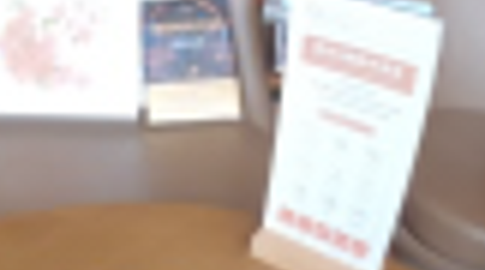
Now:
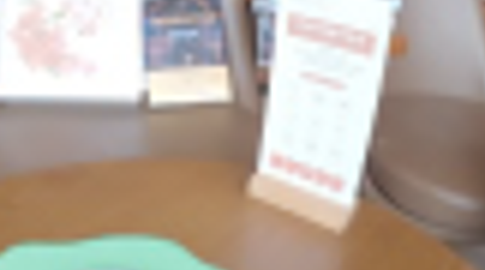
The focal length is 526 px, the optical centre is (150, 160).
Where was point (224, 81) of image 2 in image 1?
[233, 95]
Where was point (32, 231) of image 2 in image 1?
out of view
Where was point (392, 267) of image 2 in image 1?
out of view
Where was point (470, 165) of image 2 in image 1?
out of view
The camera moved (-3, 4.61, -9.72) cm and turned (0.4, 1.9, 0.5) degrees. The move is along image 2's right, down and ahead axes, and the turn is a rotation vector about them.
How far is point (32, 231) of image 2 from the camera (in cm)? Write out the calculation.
In image 1: out of view, so can't triangulate
Depth by eye ~ 46.8 cm
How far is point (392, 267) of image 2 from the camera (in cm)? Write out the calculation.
In image 1: out of view, so can't triangulate
Depth by eye ~ 42.9 cm
